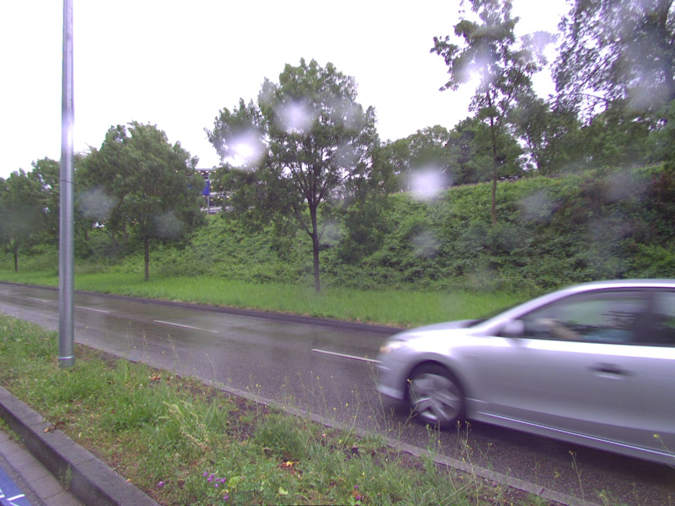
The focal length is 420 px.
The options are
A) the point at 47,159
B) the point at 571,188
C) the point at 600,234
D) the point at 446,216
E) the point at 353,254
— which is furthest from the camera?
the point at 47,159

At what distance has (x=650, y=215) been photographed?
17.1m

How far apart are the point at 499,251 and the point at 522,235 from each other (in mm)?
1743

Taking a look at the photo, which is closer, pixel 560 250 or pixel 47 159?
pixel 560 250

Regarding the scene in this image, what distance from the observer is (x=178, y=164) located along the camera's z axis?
25747 millimetres

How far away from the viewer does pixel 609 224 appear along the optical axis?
17283mm

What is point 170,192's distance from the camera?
25.4 m

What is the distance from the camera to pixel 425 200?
2689 centimetres

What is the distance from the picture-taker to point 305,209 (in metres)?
18.3

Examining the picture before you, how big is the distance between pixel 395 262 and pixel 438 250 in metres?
2.13

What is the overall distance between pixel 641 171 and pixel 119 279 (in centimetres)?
3090

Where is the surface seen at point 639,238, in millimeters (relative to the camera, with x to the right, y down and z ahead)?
(10949, -511, 15913)

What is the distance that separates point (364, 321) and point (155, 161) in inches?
732

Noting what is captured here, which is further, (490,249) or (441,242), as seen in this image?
(441,242)

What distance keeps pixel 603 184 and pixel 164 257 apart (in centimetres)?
3216

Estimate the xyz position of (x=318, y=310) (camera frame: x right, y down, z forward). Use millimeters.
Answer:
(-581, 1651, 12370)

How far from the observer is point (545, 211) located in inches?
787

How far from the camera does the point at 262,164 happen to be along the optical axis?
14.1m

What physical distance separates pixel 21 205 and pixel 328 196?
95.7 ft

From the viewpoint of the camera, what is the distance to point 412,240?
22.4 metres

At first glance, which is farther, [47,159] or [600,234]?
[47,159]

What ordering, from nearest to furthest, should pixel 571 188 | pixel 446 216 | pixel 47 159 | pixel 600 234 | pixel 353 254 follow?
pixel 353 254
pixel 600 234
pixel 571 188
pixel 446 216
pixel 47 159

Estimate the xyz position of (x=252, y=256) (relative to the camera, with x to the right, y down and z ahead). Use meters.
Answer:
(-6.13, 0.25, 29.95)
